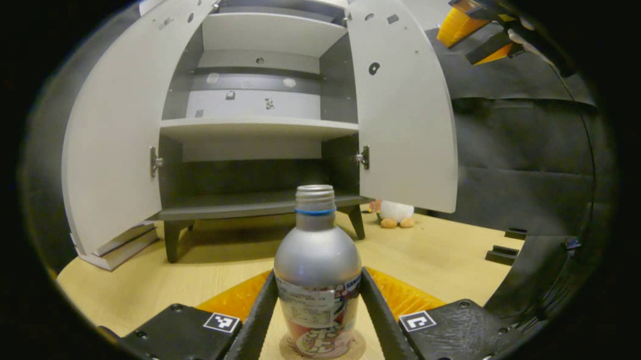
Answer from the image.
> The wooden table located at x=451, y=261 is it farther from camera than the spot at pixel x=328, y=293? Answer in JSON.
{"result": true}
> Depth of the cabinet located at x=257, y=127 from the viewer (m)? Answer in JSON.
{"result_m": 0.388}
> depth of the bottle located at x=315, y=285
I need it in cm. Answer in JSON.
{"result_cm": 9.9}
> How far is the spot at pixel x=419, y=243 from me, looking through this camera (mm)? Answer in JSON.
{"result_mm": 429}
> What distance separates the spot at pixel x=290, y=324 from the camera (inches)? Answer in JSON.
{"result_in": 4.3}
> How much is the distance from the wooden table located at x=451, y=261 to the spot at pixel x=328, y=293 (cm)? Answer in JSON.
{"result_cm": 36.6}
